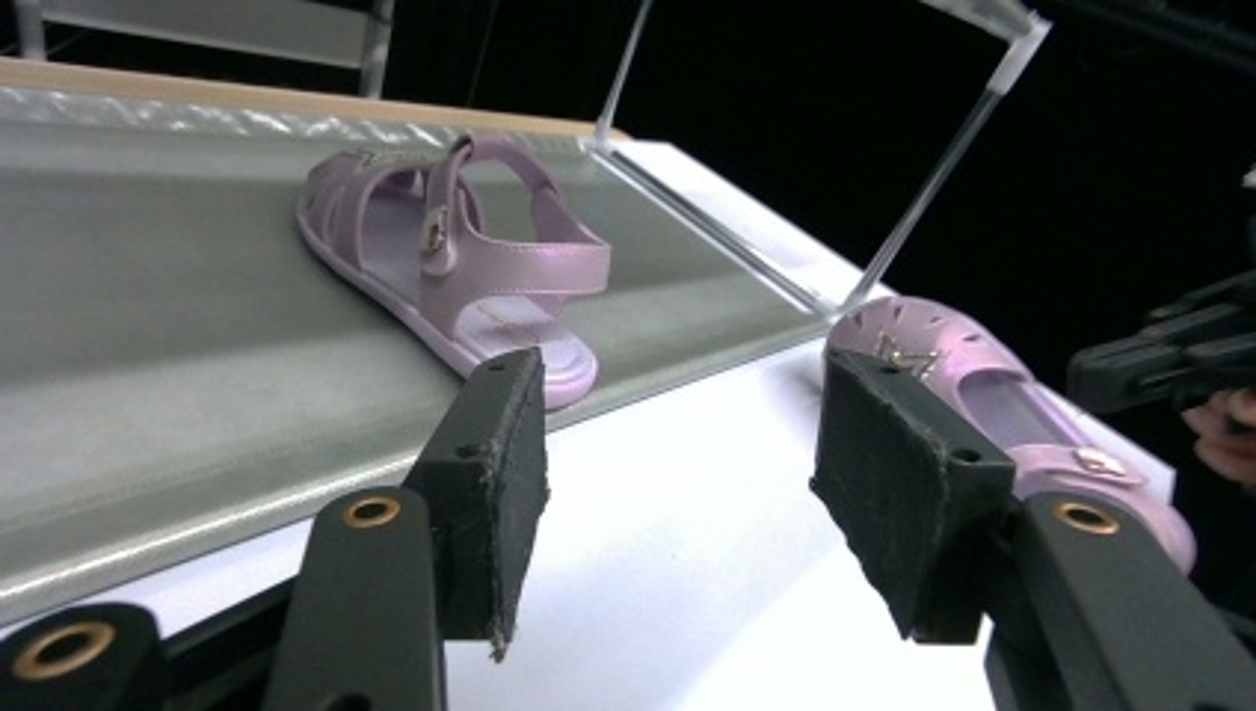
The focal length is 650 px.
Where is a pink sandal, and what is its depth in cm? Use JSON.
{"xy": [472, 288], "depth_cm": 22.0}
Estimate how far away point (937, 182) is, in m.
0.377
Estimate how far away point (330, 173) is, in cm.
27.8
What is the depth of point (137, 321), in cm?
21.1
